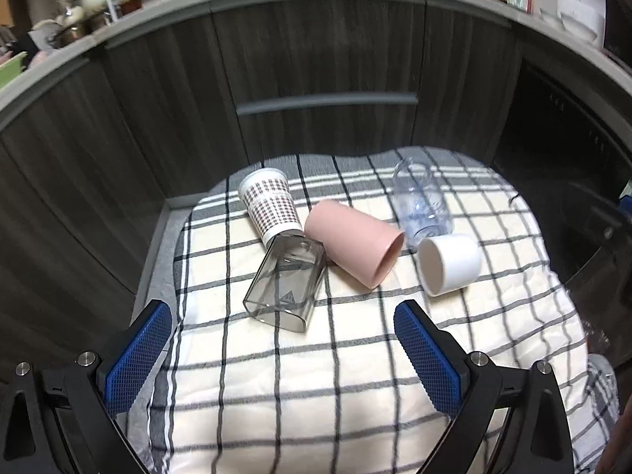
With one ping from a sonar on the camera, would it pick up the echo off the houndstooth paper cup near [264, 194] before the one off the dark grid check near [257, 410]?
(a) no (b) yes
-> a
If this photo were flipped upside down, would the houndstooth paper cup near [264, 194] appear above the dark grid check?
(a) yes (b) no
-> b
In this frame rotated by 180 degrees, is the dark grid check to the left or right of the pink cup near [364, 245]?
(a) right (b) left
-> a
Suppose the white cup near [450, 259] was accidentally set down in the houndstooth paper cup near [264, 194]'s spot. To return it, should it go left or right in this view?
(a) left (b) right
-> b
Under the convention that brightness falls off with distance from the lens in a depth image, which object shows up more brightly, the houndstooth paper cup near [264, 194] or the dark grid check?
(a) the dark grid check (b) the houndstooth paper cup
-> a
To slide the dark grid check horizontally in the image until it touches the pink cup near [364, 245], which way does the dark grid check move, right or left?
(a) right (b) left
-> a
